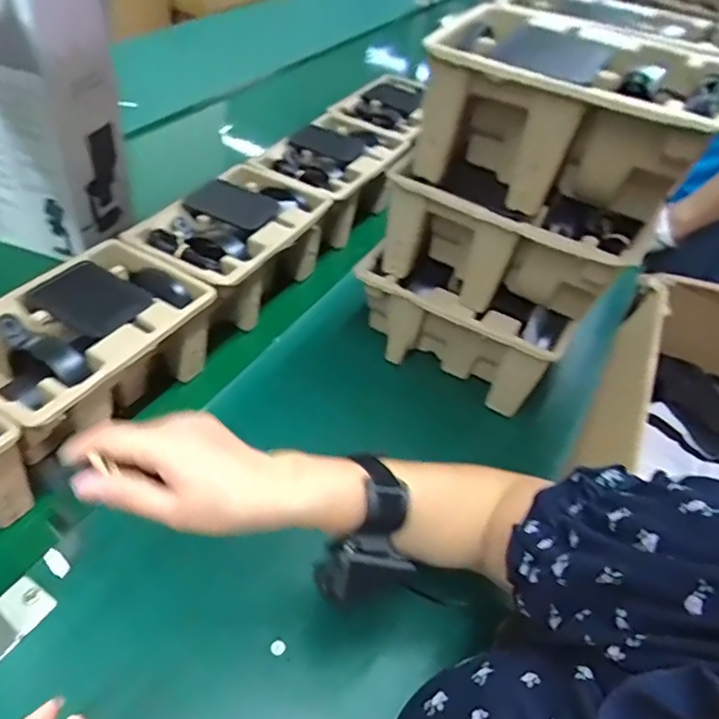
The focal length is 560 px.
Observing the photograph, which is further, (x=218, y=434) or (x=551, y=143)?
(x=551, y=143)

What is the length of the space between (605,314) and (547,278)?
0.371m

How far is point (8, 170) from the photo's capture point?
64.6cm

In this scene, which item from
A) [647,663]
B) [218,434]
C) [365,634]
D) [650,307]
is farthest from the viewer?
[650,307]

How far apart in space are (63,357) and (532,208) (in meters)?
0.426

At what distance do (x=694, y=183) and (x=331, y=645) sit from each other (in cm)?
89.3

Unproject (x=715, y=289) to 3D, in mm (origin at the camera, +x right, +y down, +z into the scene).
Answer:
(463, -88, 781)

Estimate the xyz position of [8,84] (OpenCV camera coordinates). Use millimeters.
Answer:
(-371, -289, 589)

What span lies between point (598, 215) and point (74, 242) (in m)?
0.599

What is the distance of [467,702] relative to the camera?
26.5 cm

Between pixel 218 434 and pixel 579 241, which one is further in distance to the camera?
pixel 579 241

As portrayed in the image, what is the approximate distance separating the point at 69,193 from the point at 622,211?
0.592 metres

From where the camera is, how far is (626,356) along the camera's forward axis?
829 millimetres

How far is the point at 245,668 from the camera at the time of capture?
1.351 ft

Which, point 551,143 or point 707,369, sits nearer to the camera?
point 551,143

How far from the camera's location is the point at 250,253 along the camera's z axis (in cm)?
64.3

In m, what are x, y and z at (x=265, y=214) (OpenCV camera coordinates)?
(-0.117, -0.176, 0.694)

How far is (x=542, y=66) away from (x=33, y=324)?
53.4 cm

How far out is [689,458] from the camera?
714mm

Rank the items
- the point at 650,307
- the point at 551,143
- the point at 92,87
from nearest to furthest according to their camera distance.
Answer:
the point at 551,143 < the point at 92,87 < the point at 650,307

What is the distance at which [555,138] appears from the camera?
0.467 m

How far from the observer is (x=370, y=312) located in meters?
0.689

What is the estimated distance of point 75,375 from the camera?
0.476 metres
